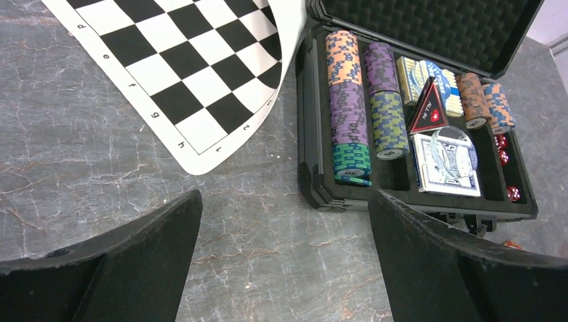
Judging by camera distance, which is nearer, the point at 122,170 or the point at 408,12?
the point at 122,170

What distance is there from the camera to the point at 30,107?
0.239m

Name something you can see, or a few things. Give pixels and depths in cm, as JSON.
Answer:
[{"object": "triangular button", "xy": [429, 108], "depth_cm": 32.7}]

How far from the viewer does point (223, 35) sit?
0.335m

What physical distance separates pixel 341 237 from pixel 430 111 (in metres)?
0.175

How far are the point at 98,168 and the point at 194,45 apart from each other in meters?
0.162

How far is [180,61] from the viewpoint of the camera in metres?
0.304

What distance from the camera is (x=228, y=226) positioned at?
0.891 ft

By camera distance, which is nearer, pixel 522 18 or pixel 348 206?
pixel 348 206

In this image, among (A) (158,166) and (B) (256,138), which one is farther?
(B) (256,138)

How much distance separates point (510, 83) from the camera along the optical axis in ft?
1.874

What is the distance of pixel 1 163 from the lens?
22.0 centimetres

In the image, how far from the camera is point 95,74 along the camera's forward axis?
10.53 inches

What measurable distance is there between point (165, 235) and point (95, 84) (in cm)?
23.1

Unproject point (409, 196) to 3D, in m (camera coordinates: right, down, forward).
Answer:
(0.125, 0.035, 0.299)

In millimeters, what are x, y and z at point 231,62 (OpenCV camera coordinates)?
(-65, -112, 327)

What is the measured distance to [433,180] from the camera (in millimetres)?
311

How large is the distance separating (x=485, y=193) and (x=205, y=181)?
0.358m
